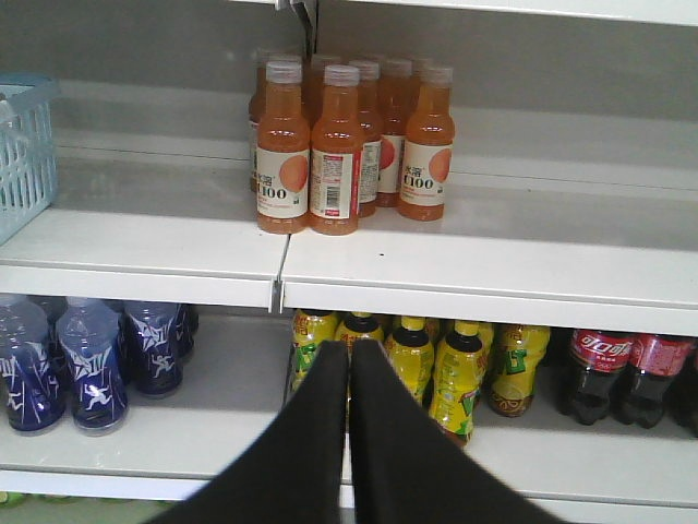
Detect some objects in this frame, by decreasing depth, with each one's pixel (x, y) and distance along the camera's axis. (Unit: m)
dark cola bottle: [683, 393]; 0.824 m
dark cola bottle: [597, 359]; 0.775 m
yellow bottle: [519, 348]; 0.773 m
dark cola bottle: [654, 361]; 0.771 m
dark blue bottle: [152, 326]; 0.767 m
yellow bottle: [310, 328]; 0.743 m
orange juice bottle: [257, 102]; 0.729 m
dark blue bottle: [35, 401]; 0.723 m
orange juice bottle: [419, 64]; 0.721 m
yellow bottle: [356, 325]; 0.718 m
orange juice bottle: [394, 86]; 0.708 m
yellow bottle: [409, 348]; 0.695 m
yellow bottle: [459, 366]; 0.694 m
orange juice bottle: [431, 128]; 0.689 m
dark blue bottle: [87, 332]; 0.686 m
orange juice bottle: [370, 119]; 0.664 m
orange juice bottle: [314, 97]; 0.644 m
orange juice bottle: [338, 135]; 0.625 m
light blue plastic basket: [28, 181]; 0.623 m
orange juice bottle: [284, 133]; 0.618 m

